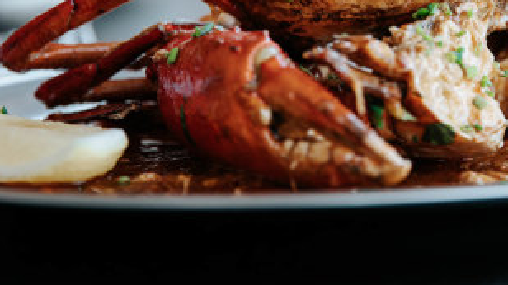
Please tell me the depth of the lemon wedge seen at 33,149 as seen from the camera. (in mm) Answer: I'd say 551mm.
